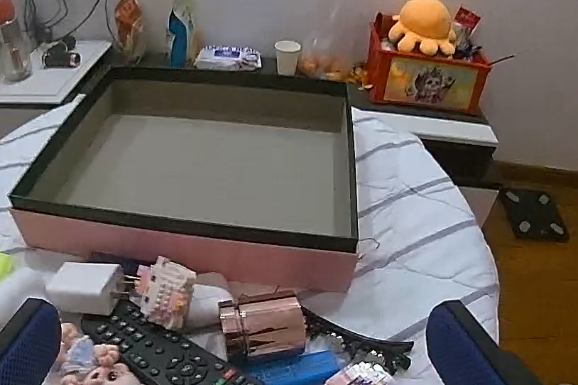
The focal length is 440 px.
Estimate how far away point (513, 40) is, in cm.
115.7
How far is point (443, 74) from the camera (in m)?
1.050
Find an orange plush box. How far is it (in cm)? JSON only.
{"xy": [427, 70], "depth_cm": 105.4}
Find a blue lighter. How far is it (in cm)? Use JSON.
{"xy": [297, 372], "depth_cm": 26.3}
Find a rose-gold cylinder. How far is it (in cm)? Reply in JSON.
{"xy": [260, 326], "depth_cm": 26.4}
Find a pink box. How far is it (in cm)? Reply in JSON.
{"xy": [179, 244], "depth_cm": 31.8}
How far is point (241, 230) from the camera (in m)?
0.302
